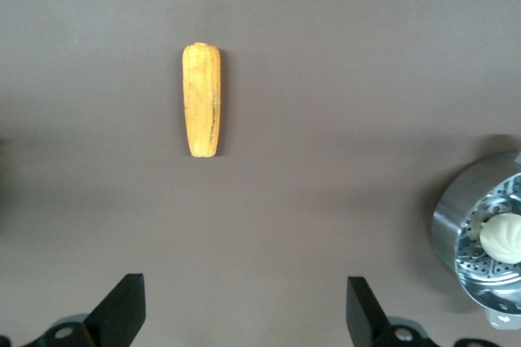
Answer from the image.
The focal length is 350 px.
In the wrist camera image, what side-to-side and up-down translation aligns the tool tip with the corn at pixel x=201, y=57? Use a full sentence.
Centering the claw on the corn means moving it 7.7 cm to the left and 15.7 cm up.
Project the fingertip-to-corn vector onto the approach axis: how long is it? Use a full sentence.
Ignoring sideways offset, the corn is ahead of the fingertips along the gripper's pointing direction by 30.2 cm.
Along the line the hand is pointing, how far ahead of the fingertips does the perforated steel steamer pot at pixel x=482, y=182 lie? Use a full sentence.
Along where the gripper points, the separation between its tips and the perforated steel steamer pot is 31.1 cm.
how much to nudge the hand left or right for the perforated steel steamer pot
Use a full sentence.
Lining my fingers up with the perforated steel steamer pot takes a sideways move of 30.6 cm to the right.
